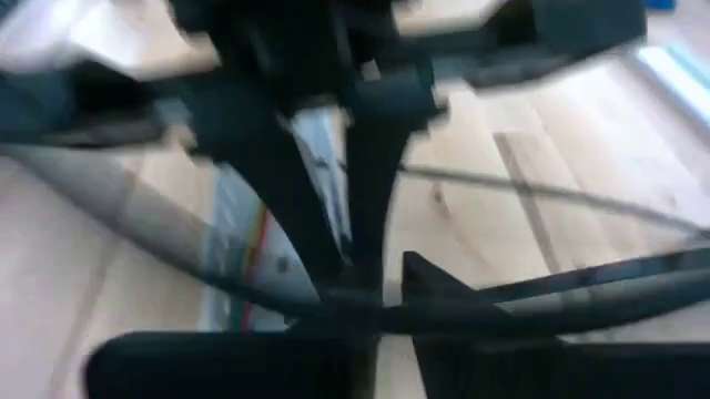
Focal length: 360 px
Prompt: Determine whether the surface at (23, 258) is positioned farther from the camera than the surface at (629, 259).
A. Yes
B. No
Response: B. No

Prompt: What distance separates the surface at (124, 50) from the surface at (596, 305)?
A. 20 in
B. 14 in
Response: B. 14 in

Prompt: Is the surface at (124, 50) more in the foreground than the surface at (598, 310)?
A. Yes
B. No
Response: B. No

Prompt: What's the distance from my viewpoint to the surface at (514, 118)?
A. 5 in
B. 8 in
C. 11 in
D. 15 in
Response: C. 11 in

